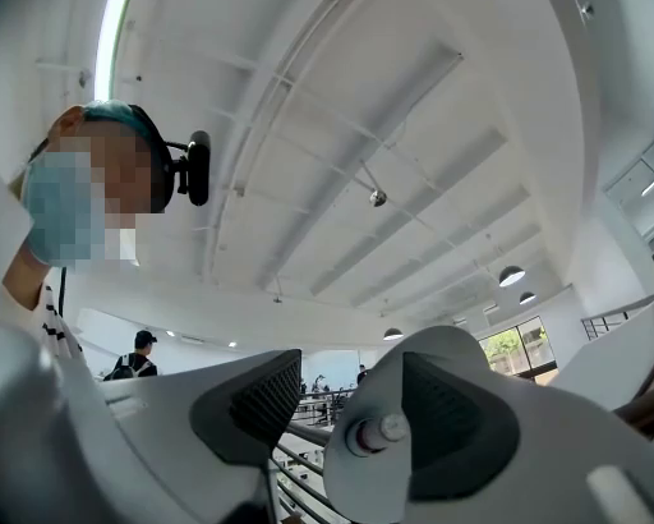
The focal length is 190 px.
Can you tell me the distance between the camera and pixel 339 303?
20.297 feet

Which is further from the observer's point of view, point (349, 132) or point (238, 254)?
point (238, 254)

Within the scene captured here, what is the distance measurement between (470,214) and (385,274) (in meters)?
2.645

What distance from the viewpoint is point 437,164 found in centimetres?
265.3

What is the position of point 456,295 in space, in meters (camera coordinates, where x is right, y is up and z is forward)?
(4.294, -1.155, 5.542)

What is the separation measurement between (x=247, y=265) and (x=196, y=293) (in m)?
1.715

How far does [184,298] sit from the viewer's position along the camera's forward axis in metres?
4.482

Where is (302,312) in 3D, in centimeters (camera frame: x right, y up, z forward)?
(-74.2, -147.3, 558.5)

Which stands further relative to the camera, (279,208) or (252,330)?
(252,330)

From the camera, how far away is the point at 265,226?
3618 mm

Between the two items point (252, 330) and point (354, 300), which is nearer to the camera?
point (252, 330)

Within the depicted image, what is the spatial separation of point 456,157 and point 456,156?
0.96 inches

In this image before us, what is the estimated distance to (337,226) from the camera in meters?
3.758

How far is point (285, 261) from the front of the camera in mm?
4271

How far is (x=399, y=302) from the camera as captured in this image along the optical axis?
6.071 m

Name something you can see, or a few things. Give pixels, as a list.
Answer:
- small knob [390, 431]

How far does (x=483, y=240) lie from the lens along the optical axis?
12.424 ft

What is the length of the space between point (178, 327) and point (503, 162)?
795.6 cm
